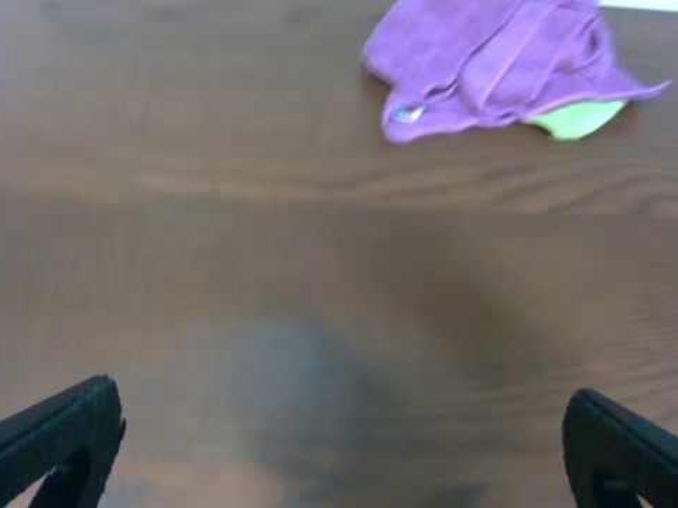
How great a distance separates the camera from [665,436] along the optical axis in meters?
0.070

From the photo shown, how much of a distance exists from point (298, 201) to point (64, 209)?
0.506ft

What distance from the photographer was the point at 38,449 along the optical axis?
72mm

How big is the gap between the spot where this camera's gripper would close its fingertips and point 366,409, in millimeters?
152

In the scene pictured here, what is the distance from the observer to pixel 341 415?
0.236m

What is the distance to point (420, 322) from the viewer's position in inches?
10.72

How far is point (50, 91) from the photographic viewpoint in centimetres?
36.9

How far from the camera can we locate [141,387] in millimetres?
236

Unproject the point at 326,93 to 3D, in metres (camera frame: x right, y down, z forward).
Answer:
(-0.010, -0.139, 0.397)

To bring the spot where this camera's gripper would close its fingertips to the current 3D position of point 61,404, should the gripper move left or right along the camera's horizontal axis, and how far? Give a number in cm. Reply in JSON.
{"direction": "left", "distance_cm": 4.9}

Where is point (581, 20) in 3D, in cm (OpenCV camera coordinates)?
(20.5, -19.8, 38.2)

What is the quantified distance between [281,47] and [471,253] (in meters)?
0.276

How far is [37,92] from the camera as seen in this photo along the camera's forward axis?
0.367m

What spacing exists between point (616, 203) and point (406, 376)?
0.226 m

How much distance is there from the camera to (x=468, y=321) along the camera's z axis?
0.275 meters

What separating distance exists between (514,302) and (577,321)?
3.9 centimetres

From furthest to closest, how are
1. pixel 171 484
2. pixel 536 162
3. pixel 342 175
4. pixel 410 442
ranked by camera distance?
pixel 536 162 → pixel 342 175 → pixel 410 442 → pixel 171 484

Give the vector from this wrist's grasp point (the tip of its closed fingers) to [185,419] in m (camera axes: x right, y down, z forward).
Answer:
(-0.076, 0.048, 0.134)

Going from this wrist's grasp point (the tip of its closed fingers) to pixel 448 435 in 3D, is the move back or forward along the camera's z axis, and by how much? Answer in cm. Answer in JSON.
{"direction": "forward", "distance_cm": 13.9}

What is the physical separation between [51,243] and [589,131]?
41.9 cm

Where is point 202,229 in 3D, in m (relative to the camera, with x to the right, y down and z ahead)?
(-0.089, -0.016, 0.299)

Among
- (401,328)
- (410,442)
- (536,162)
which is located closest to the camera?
(410,442)

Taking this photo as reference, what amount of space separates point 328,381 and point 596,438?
17.6cm

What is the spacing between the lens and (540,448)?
0.234 metres

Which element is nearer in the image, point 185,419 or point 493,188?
point 185,419
